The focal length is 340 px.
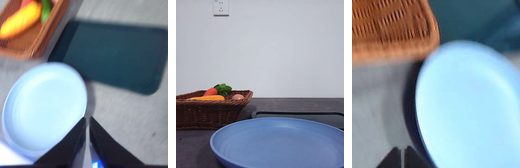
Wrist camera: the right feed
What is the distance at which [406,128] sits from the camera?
363 mm

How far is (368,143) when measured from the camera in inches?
13.02

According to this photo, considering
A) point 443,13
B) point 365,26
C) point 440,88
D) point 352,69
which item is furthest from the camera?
point 443,13

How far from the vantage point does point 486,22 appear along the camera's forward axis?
52.1cm

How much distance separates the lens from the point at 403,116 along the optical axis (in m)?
0.367

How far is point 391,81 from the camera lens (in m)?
0.377

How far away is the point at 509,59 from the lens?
0.520 meters

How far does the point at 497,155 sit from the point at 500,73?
0.371 ft

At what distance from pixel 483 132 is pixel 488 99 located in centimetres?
5.1

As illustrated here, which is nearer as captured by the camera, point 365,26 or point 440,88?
point 365,26

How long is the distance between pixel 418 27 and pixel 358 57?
0.097 meters

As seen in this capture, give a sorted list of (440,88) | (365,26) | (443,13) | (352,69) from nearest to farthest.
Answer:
1. (352,69)
2. (365,26)
3. (440,88)
4. (443,13)

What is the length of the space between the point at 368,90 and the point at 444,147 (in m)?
0.106

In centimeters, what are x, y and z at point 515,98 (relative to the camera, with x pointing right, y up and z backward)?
(10.7, -1.9, -47.5)

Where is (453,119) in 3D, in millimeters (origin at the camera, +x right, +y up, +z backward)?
(21, -41, -405)

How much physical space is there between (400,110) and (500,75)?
16.8cm

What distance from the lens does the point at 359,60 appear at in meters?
0.289

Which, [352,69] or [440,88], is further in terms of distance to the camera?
[440,88]

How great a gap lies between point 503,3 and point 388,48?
0.315m

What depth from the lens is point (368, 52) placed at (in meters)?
0.293

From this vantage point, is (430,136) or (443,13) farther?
(443,13)

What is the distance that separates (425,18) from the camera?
14.21 inches

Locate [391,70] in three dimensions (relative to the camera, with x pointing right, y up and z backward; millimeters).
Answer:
(-50, 15, -383)
